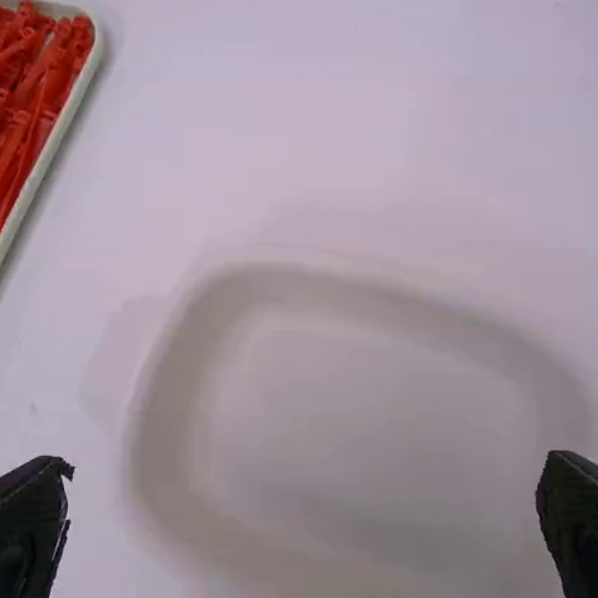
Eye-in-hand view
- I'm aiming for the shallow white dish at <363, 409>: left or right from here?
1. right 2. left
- 1.
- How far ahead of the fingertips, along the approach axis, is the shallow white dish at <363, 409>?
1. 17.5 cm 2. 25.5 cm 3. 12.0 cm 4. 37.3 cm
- 3.
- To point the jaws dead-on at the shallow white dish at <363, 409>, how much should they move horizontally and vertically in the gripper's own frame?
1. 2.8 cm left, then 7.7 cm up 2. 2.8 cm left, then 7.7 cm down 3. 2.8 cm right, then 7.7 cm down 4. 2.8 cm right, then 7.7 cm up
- 3.
